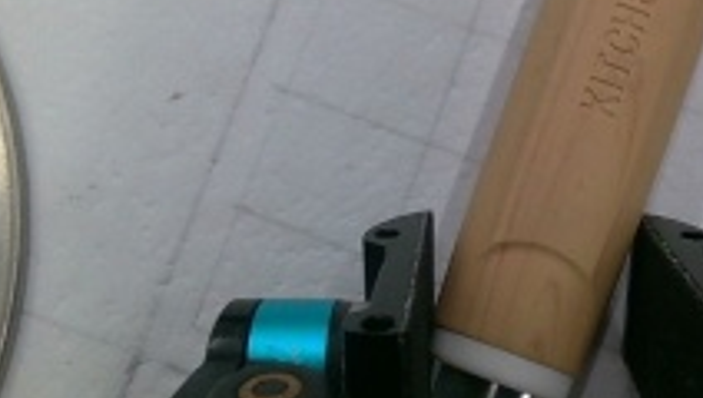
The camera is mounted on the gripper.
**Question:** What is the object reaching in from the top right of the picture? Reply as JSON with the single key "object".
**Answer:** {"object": "wooden handle"}

**Question:** Straight-line distance, the spot at column 54, row 54 to the wooden handle at pixel column 598, row 91? Use centimetres. Leave out the unit.
**Answer:** 8.5

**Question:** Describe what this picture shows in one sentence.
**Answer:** A light wooden handle with engraved lettering and a white end band lies between two black gripper jaws, above a pale surface with faint lines, with part of a curved metallic edge at the far left.

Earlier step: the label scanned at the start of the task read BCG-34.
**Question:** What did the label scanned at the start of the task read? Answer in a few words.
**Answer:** BCG-34

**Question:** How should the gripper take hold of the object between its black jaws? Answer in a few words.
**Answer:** Squeeze it gently but firmly across its sides.

